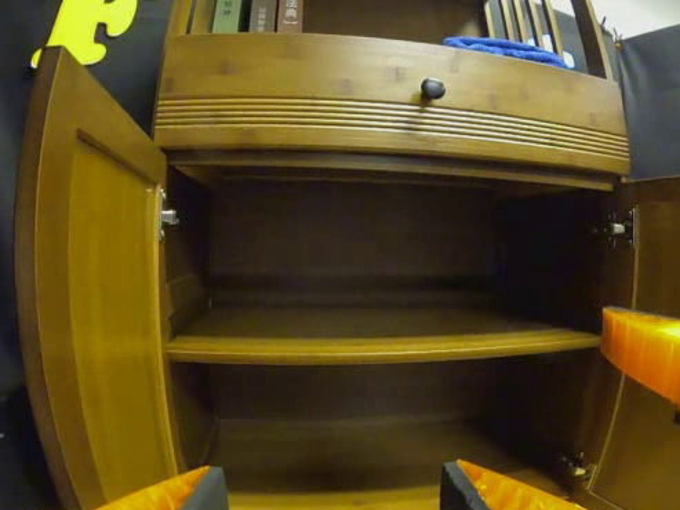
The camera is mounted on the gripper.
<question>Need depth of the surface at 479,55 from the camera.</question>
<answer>From the viewpoint of this photo, the surface at 479,55 is 450 millimetres away.</answer>
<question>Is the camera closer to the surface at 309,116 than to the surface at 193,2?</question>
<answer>yes</answer>
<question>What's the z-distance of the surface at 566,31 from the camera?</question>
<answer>From where the picture was taken, the surface at 566,31 is about 1065 millimetres away.</answer>
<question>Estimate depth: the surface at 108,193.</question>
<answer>The distance between the lens and the surface at 108,193 is 244 millimetres.</answer>
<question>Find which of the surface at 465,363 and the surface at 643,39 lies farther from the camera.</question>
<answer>For the surface at 465,363 versus the surface at 643,39, the deeper object is the surface at 643,39.</answer>
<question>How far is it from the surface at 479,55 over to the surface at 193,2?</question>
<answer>The real-world distance between the surface at 479,55 and the surface at 193,2 is approximately 402 millimetres.</answer>
